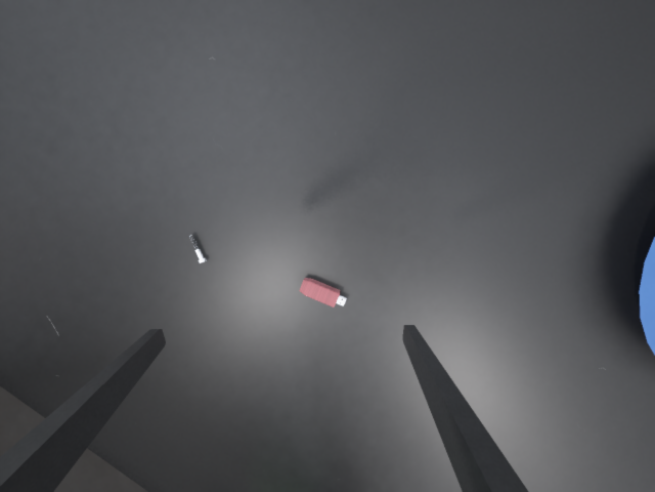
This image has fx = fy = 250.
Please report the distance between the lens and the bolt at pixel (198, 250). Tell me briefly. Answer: Estimated at 0.212 metres.
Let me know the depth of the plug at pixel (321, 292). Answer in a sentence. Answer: It's about 0.202 metres away.
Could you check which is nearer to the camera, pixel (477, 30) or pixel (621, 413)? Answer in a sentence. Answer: Pixel (477, 30) sits closer.
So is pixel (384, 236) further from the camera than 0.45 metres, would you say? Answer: no
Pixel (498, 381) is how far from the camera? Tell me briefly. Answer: Approximately 0.206 metres.
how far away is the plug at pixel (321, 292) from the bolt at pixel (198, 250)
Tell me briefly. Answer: Around 0.113 metres.
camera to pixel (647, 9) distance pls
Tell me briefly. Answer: 0.140 metres.
